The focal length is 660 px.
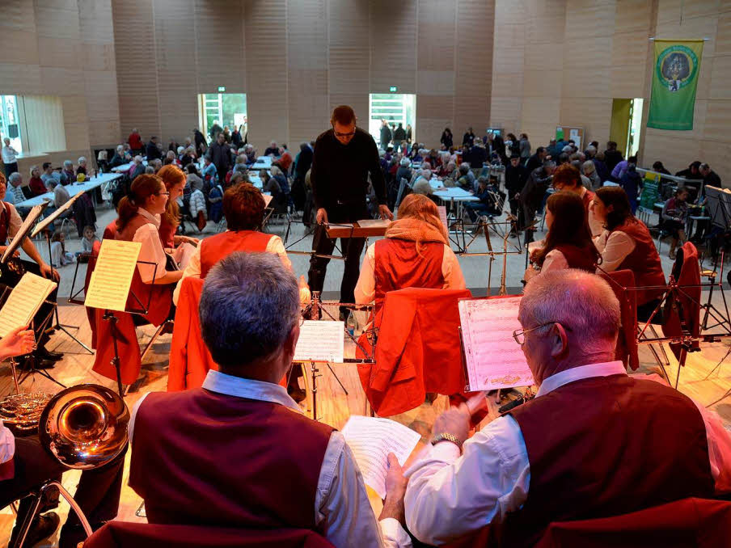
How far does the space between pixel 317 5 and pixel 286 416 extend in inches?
753

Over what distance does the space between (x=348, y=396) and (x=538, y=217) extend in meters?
7.27

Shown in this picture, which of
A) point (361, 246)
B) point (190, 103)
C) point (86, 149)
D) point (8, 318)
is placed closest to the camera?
point (8, 318)

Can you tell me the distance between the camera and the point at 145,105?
64.4 feet

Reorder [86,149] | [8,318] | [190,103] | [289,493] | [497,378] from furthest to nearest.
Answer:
1. [190,103]
2. [86,149]
3. [8,318]
4. [497,378]
5. [289,493]

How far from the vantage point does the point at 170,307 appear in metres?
4.67

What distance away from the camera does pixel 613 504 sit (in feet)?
4.98

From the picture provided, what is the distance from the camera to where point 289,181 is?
12.5 metres

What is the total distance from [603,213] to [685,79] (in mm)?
8573

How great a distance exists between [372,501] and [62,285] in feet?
16.9

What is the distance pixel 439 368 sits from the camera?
11.6ft

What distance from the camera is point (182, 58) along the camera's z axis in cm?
1931

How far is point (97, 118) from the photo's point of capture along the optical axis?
17606 millimetres

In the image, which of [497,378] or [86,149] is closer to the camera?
[497,378]

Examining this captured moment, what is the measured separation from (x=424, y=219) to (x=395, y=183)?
8.43 meters

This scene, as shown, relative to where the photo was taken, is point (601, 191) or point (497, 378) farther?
point (601, 191)

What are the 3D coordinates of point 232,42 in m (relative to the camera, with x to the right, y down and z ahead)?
(-3.83, -6.67, 19.18)

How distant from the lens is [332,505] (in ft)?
4.67

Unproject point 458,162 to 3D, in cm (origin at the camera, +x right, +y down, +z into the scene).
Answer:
(225, -272, 1612)

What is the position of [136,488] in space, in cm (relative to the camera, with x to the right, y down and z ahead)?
(-51, 48, 149)

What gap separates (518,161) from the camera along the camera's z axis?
11.7 metres

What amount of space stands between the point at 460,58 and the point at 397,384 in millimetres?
18076

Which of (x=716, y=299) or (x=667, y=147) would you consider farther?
(x=667, y=147)
